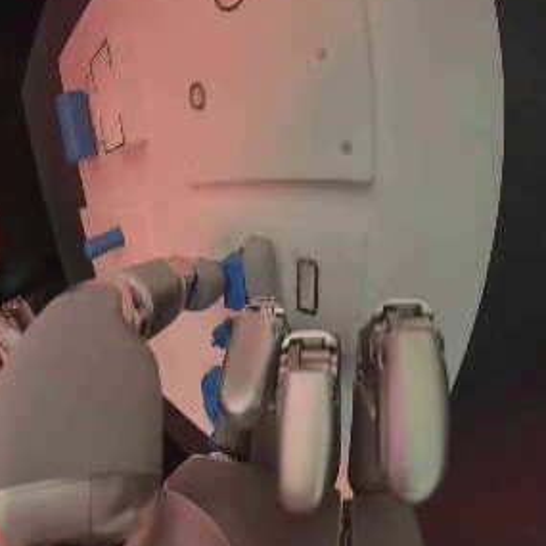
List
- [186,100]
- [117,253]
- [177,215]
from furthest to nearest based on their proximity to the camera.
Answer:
[117,253]
[177,215]
[186,100]

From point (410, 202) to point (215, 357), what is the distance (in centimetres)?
16.7

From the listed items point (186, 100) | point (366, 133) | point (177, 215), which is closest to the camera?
point (366, 133)

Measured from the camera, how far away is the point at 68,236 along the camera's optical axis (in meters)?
0.378

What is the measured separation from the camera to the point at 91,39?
0.168 m

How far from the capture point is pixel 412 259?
0.104 metres

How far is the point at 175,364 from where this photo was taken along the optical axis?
25.7cm

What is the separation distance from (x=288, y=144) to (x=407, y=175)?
1.99 inches

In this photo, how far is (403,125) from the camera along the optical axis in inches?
3.62

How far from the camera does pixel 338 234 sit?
116mm

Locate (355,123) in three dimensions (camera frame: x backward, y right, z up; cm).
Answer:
(-9.7, 3.4, 4.7)

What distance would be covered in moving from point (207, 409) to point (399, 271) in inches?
6.73

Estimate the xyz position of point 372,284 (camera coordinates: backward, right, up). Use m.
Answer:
(-0.116, 0.045, -0.003)

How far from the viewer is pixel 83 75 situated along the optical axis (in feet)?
0.615

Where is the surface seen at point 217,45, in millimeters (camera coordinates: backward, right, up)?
(-112, -22, 93)

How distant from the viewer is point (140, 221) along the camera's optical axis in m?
0.199

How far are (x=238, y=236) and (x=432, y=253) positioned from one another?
98mm

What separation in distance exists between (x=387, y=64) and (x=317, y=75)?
0.093 feet

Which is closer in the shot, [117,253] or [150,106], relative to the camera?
[150,106]

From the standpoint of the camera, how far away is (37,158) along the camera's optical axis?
39.2cm

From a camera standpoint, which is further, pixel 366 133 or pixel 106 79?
pixel 106 79

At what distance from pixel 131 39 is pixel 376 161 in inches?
6.49

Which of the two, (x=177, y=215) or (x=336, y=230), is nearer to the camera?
(x=336, y=230)
